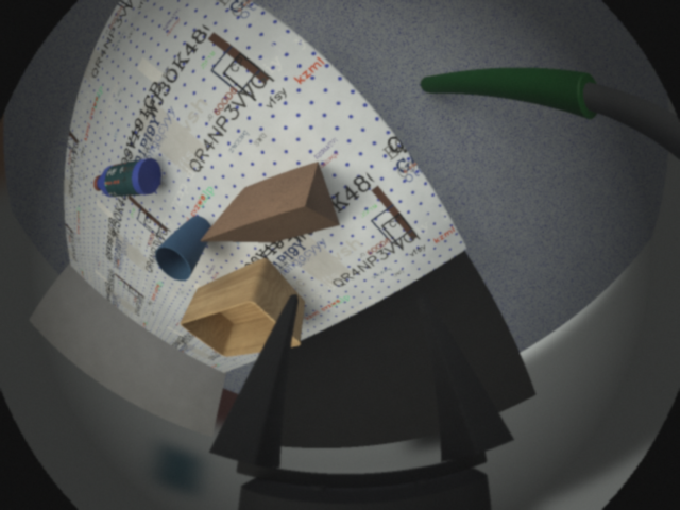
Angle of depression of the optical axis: 51 deg
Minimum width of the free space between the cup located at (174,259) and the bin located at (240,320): 74 mm
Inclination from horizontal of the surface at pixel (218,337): 90 deg
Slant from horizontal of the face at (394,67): 0 deg
